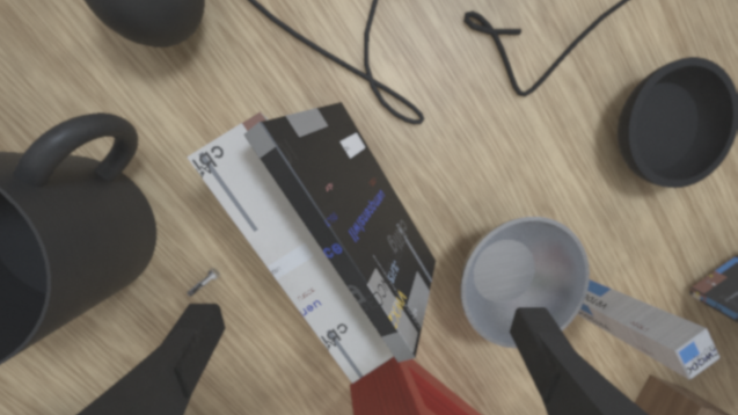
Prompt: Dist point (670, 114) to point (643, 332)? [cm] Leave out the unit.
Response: 14.9

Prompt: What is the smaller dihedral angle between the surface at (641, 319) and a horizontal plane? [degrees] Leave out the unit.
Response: 90

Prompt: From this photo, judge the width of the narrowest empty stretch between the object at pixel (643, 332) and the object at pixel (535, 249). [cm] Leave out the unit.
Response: 1.5

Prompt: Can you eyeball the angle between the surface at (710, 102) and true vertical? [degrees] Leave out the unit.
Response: 28

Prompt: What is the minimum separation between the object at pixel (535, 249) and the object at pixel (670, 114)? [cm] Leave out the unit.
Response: 6.4

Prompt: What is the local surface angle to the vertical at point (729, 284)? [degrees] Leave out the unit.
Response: 23

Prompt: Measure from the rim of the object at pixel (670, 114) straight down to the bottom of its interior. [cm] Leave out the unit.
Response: 1.5

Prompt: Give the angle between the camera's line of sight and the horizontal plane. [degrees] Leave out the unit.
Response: 79

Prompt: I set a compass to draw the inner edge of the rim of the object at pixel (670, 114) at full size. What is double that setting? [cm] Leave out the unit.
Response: 7.1

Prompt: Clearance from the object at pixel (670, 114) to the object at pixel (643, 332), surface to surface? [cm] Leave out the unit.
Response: 7.4

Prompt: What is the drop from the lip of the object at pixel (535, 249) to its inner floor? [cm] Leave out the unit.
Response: 2.5

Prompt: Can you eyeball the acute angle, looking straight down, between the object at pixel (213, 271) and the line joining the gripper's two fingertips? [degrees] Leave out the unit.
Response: 39

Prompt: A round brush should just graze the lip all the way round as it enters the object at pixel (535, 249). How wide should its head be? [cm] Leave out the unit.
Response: 7.8

